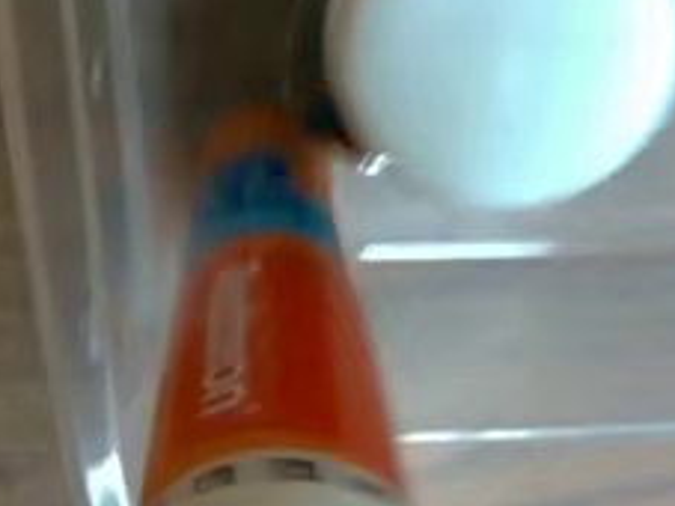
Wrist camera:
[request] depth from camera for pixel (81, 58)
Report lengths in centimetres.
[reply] 19.0
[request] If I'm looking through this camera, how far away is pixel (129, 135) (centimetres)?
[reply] 19.7
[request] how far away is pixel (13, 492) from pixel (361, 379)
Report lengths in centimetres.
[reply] 15.9
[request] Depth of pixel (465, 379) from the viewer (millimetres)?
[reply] 227
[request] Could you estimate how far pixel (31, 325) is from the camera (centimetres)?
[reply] 21.0
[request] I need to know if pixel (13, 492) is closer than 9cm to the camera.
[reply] no
